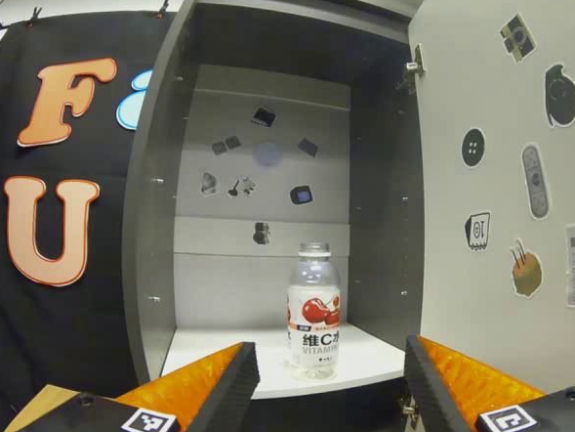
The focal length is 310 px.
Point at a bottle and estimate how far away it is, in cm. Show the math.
Location: (314, 314)
Opposite edges: (287, 311), (341, 311)
Apparent size = 341 - 287 = 54 px
Physical size ~ 6.7 cm
Depth = focal length * physical size / apparent size = 310 * 6.7 / 54 = 38.5 cm
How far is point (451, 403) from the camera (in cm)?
8.1
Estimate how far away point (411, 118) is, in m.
0.455
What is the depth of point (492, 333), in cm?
25.8
